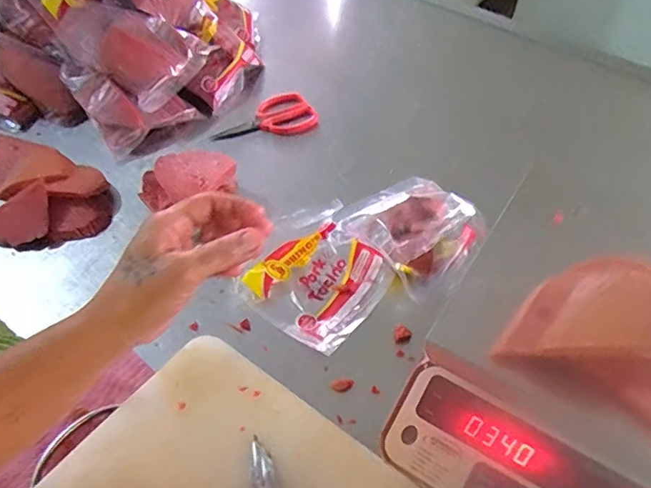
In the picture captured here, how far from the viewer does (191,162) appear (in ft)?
2.06

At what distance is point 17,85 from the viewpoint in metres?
0.75

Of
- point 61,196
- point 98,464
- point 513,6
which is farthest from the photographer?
point 513,6

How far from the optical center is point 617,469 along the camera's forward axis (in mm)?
376

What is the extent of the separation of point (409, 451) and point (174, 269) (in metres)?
0.23

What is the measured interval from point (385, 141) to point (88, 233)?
0.39 metres

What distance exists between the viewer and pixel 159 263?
334 millimetres

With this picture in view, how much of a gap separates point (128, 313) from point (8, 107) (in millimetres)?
560

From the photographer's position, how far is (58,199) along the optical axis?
616 mm

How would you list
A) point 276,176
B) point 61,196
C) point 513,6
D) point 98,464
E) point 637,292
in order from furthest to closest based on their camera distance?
point 513,6, point 276,176, point 61,196, point 98,464, point 637,292

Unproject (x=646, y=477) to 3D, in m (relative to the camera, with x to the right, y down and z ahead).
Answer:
(0.215, 0.157, 0.369)

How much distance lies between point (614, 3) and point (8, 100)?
2264mm

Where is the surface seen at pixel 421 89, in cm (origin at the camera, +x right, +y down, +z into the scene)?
(12.7, -20.7, 73.6)

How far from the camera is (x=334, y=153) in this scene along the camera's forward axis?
2.400 ft

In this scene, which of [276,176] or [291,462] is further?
[276,176]

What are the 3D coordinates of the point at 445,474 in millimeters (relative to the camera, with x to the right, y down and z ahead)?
(89, 173, 405)

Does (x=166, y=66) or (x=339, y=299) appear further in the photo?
(x=166, y=66)

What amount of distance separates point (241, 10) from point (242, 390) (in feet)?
2.26

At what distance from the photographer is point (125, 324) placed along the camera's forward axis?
1.073ft

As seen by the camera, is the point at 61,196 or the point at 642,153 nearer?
the point at 61,196

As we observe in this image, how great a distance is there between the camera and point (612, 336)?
0.37 meters

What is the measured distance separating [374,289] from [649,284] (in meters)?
0.26

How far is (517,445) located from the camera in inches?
15.59
